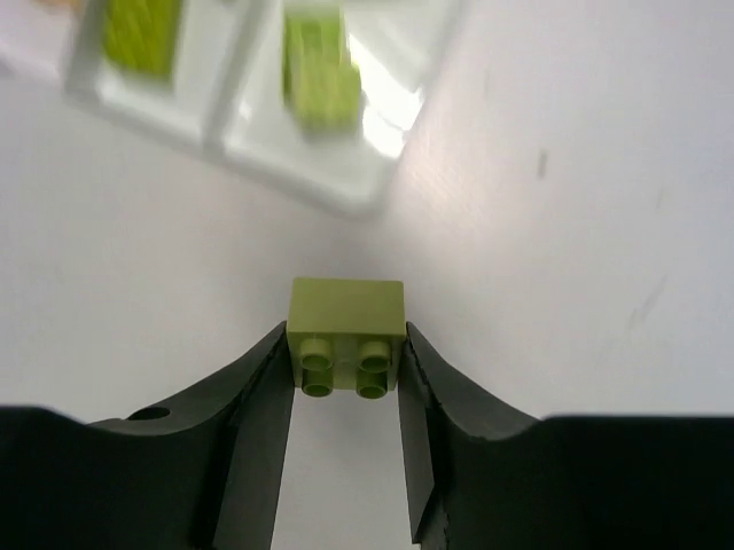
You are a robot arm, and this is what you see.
3D dist the lego at pixel (345,327) to the tray at pixel (223,109): 8 inches.
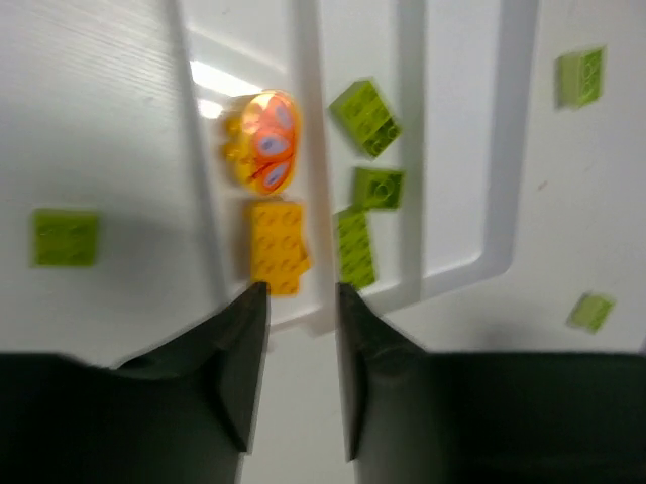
3D dist the white tray at pixel (449,61) to the lime green lego at pixel (66,234): 12 inches.
